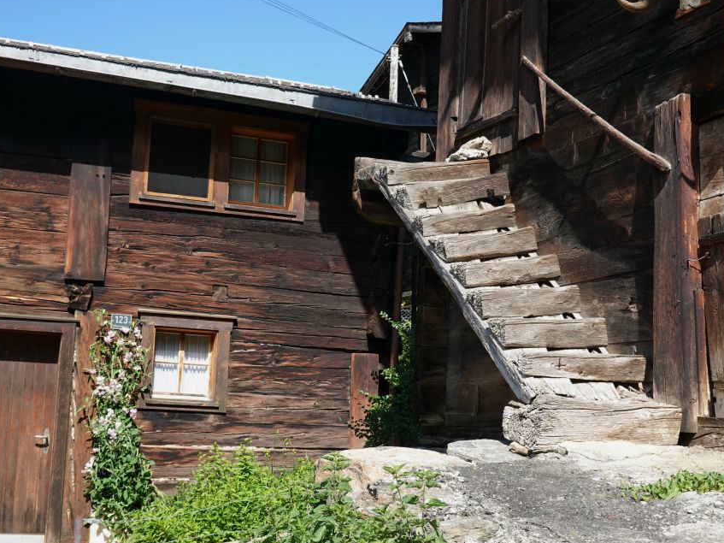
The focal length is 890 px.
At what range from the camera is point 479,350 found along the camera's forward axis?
7697 mm

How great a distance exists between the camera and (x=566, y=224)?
267 inches

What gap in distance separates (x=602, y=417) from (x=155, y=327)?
5.42 m

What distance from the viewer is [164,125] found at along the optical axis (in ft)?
32.1

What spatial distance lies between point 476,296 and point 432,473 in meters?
1.93

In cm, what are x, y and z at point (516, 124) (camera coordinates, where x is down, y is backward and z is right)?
(-123, -746, 130)

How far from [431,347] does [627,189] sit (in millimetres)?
2710

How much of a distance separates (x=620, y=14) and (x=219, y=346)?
5.27m

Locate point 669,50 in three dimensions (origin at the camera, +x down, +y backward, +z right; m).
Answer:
(-1.48, -5.98, 2.06)

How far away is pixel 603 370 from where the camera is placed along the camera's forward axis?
569 centimetres

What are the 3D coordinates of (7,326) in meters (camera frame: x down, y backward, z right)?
(0.55, -8.88, -3.54)

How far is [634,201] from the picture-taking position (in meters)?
6.06

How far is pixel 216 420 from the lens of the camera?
31.0 ft

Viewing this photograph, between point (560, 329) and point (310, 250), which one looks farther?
point (310, 250)

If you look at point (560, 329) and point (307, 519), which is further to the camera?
point (560, 329)

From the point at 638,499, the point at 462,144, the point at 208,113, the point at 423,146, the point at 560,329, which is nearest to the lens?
the point at 638,499

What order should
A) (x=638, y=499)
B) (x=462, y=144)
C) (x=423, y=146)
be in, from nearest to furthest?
(x=638, y=499)
(x=462, y=144)
(x=423, y=146)

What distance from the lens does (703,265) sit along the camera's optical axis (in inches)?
219

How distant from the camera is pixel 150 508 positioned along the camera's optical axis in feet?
28.4

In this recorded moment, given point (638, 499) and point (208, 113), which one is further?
point (208, 113)

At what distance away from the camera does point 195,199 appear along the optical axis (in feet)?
31.9

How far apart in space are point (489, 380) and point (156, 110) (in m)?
4.75

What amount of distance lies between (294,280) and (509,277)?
392 centimetres
